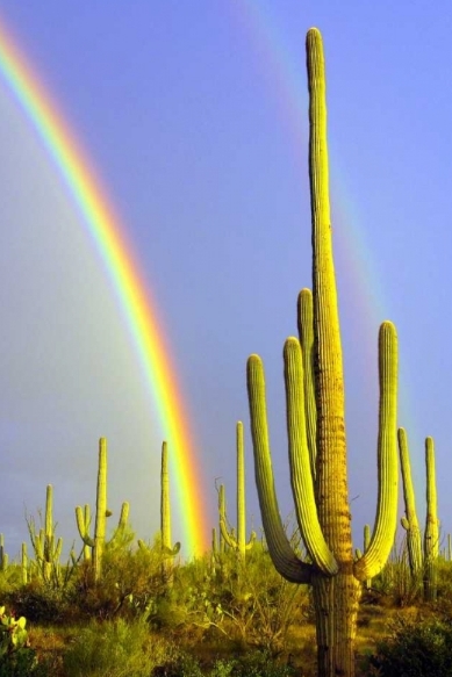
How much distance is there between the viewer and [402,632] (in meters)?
12.4

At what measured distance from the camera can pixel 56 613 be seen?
18.2 metres

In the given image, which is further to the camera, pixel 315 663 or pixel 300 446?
pixel 315 663

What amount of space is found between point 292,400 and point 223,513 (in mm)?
14854

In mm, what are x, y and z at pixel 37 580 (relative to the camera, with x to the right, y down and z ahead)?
(-4341, 5575, 20869)

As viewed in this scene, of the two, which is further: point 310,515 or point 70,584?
point 70,584

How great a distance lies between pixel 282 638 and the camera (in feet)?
50.6

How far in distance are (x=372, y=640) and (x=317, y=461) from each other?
6.59 metres

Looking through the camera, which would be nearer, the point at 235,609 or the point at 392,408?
the point at 392,408

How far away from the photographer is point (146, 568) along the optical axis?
782 inches

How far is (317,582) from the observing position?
10241mm

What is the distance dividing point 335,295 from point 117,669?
5737 mm

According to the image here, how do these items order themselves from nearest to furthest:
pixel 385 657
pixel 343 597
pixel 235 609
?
pixel 343 597, pixel 385 657, pixel 235 609

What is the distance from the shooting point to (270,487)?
1106 cm

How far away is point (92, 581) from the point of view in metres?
19.5

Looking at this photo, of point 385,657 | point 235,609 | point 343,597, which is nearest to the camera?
point 343,597

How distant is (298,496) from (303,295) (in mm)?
2789

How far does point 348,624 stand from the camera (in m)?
10.0

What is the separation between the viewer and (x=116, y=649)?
491 inches

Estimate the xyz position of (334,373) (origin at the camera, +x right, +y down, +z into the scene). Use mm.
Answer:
(1283, 415, 10777)

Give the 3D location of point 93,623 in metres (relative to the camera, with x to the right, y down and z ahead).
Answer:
(-2.31, 4.98, 15.79)

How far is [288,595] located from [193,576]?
3824 mm

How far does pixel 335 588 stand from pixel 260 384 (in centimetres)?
274
